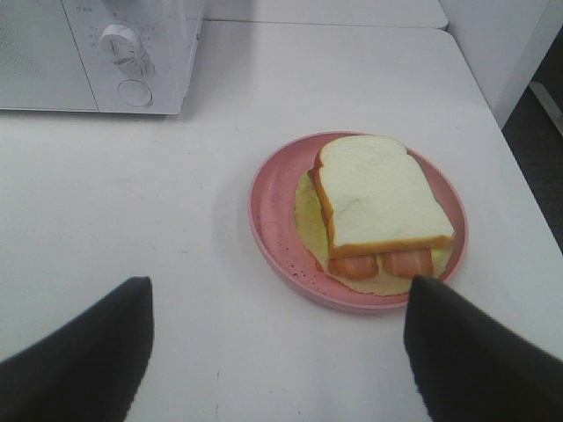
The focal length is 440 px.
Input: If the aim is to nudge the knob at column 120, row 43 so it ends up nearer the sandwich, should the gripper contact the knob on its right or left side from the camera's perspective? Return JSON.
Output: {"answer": "left"}
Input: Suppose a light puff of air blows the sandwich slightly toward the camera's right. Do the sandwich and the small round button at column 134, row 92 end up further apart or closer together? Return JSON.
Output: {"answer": "further apart"}
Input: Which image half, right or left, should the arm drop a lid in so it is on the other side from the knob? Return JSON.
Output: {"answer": "right"}
